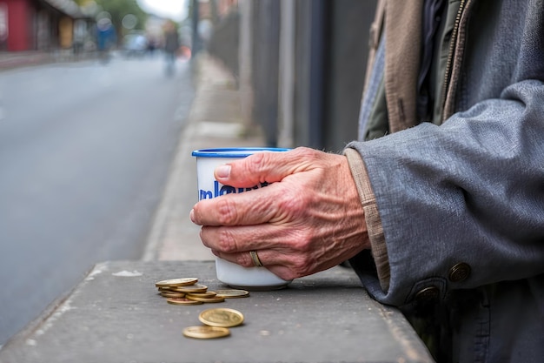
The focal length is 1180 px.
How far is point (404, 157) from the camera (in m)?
0.90
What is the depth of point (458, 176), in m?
0.89
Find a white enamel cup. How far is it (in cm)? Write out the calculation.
Pixel: (216, 191)
Endpoints: (216, 149), (251, 288)
Apparent size = sqrt((251 - 216)^2 + (288 - 149)^2) = 143 px
Actual size ≈ 11.4 cm
Depth = focal length * actual size / apparent size = 1180 * 11.4 / 143 = 94.1 cm
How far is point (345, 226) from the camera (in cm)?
92.3
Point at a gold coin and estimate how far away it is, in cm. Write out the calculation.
Pixel: (206, 332)
Endpoints: (183, 332), (229, 332)
Apparent size = 229 - 183 = 46 px
Actual size ≈ 3.2 cm
Depth = focal length * actual size / apparent size = 1180 * 3.2 / 46 = 82.1 cm
